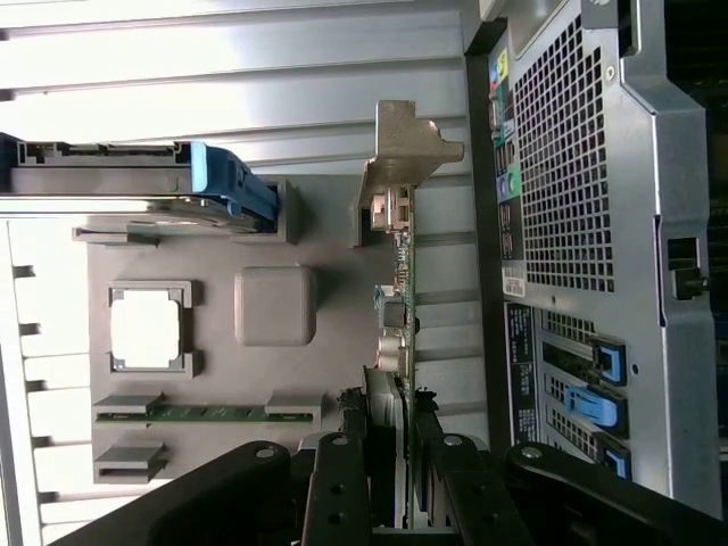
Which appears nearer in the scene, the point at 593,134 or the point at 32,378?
the point at 593,134

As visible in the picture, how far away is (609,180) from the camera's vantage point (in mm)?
165

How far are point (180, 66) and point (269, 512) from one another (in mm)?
302

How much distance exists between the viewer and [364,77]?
30.3 cm

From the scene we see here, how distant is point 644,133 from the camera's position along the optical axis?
14.2 centimetres

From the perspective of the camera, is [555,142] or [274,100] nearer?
[555,142]

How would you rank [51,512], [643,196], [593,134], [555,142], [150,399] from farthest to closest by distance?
[51,512], [150,399], [555,142], [593,134], [643,196]

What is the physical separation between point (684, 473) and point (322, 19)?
314 mm

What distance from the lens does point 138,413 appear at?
0.282m

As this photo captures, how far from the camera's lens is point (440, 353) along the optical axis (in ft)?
1.023

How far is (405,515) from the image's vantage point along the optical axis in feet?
0.422

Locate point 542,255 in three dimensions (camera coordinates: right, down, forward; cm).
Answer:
(9.3, -1.2, 23.2)

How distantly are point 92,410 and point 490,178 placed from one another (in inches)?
11.52

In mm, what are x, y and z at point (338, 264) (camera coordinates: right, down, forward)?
(-16, -10, 304)

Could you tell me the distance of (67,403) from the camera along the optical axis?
1.022 feet

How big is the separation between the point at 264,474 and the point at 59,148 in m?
0.131

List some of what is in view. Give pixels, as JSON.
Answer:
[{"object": "gpu", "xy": [400, 284]}]

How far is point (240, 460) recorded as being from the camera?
0.097m
